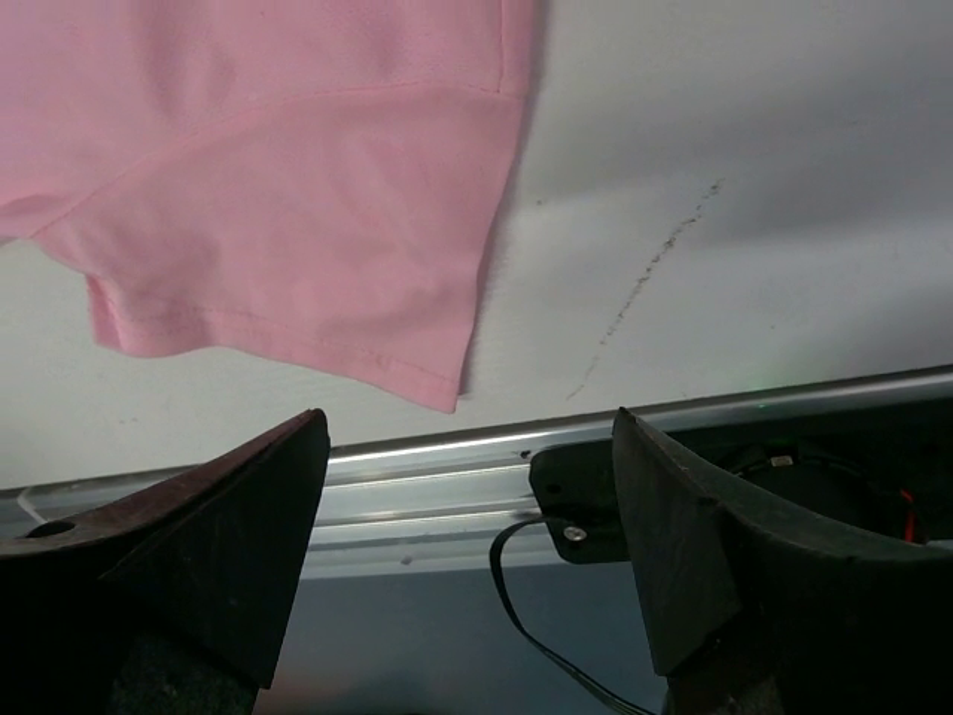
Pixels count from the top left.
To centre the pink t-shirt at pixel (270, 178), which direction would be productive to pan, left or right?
Left.
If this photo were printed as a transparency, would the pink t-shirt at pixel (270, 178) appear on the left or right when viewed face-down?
Right.
